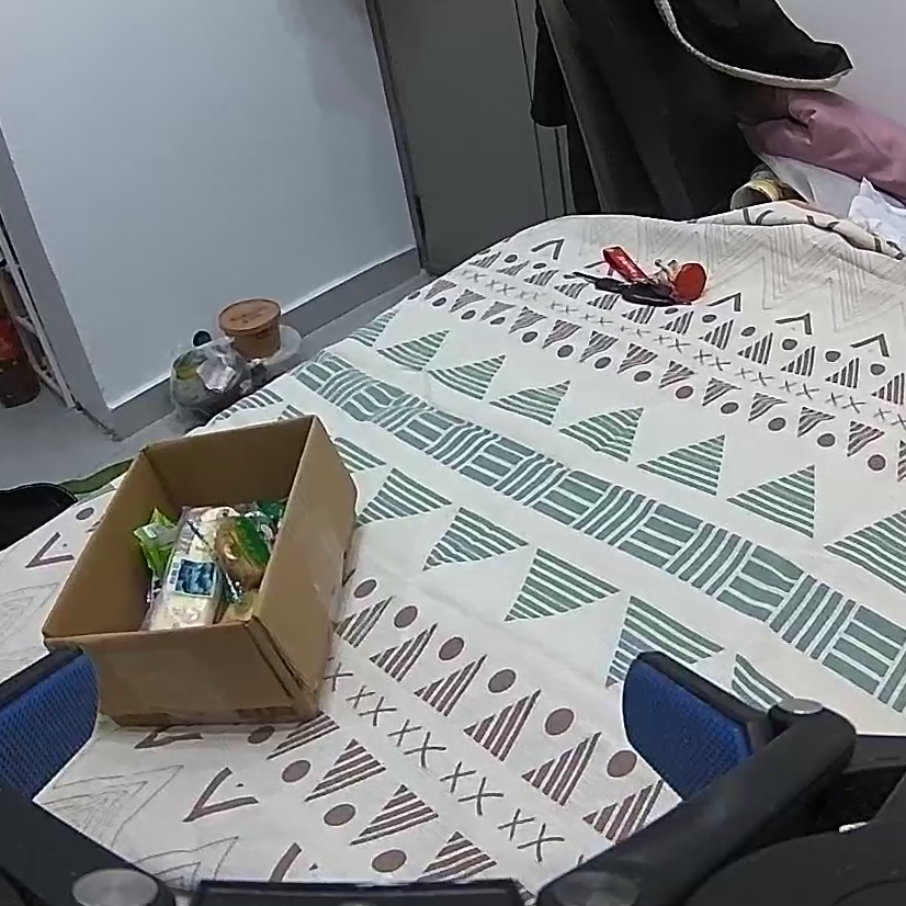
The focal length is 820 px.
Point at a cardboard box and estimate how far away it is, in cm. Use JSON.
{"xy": [258, 668], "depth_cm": 45.2}
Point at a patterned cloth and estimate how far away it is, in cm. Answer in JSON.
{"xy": [806, 480], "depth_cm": 53.7}
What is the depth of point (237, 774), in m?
0.462
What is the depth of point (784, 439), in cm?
58.2
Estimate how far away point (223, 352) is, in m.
1.724
